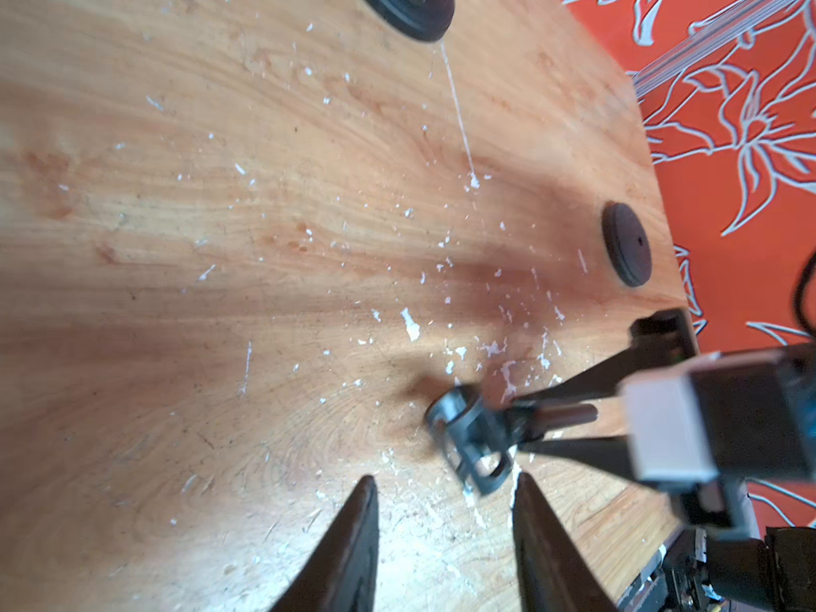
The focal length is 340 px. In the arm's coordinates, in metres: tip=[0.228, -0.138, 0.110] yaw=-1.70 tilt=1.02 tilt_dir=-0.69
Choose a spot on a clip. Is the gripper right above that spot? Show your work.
Clip: at (470, 444)
Spot straight below the gripper: (315, 463)
Offset right in the image: about 0.077 m
Offset up in the image: about 0.006 m
Image right, in the arm's axes = (cos(yaw), sin(yaw)) = (cos(-1.70), sin(-1.70)) = (-0.129, -0.992)
Image up, in the arm's axes = (-sin(yaw), cos(yaw)) = (0.992, -0.129)
Move = offset right * image right + offset up * image up = 0.077 * (-0.129, -0.992) + 0.006 * (0.992, -0.129) = (-0.004, -0.077) m
Goal = tip + move = (0.228, -0.138) + (-0.004, -0.077) = (0.224, -0.215) m
Distance to move = sqrt((-0.004)^2 + (-0.077)^2) = 0.077 m
Lined up (within 0.02 m)? 0.077 >= 0.02, so no
